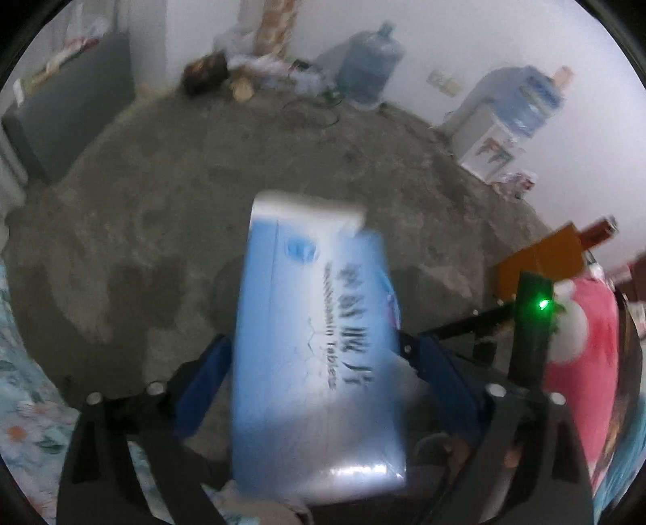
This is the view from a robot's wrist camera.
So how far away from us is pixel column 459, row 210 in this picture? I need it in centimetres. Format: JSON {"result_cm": 95.9}
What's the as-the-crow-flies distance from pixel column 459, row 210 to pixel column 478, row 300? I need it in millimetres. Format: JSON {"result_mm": 407}
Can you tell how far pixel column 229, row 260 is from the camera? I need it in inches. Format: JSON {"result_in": 23.5}
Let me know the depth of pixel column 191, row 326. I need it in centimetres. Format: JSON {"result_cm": 51.0}
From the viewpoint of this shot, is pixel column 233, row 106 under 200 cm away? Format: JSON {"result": true}
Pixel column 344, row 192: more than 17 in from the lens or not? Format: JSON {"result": true}
